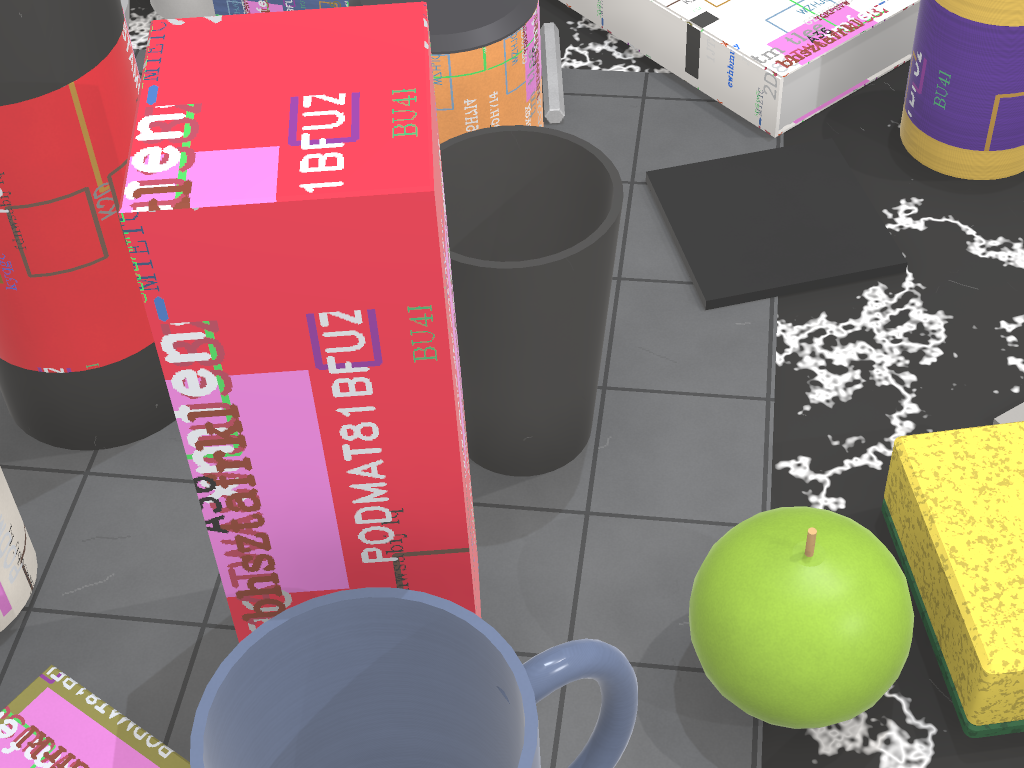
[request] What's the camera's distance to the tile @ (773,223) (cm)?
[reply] roughly 64.4cm
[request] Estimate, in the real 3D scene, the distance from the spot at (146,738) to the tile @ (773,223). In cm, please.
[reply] roughly 32.1cm
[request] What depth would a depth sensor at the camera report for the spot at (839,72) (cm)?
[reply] roughly 69.8cm
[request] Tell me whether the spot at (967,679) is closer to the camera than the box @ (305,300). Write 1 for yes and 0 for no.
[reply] 0
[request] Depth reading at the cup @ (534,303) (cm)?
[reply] roughly 49.4cm
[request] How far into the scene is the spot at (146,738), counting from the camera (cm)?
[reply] roughly 46.5cm
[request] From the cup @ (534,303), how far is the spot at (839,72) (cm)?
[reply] roughly 26.8cm
